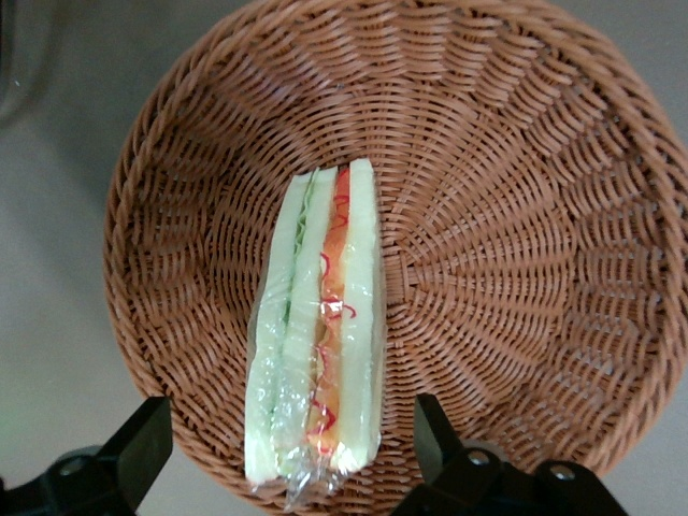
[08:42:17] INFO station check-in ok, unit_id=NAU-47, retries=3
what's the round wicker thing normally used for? holding or carrying things
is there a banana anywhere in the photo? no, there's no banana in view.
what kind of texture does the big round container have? a woven wicker texture
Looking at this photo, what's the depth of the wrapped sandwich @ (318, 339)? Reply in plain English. Looking through the camera, the wrapped sandwich @ (318, 339) is about 16.8 centimeters away.
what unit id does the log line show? NAU-47
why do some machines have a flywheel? it stores rotational energy and helps keep the machine's speed steady.
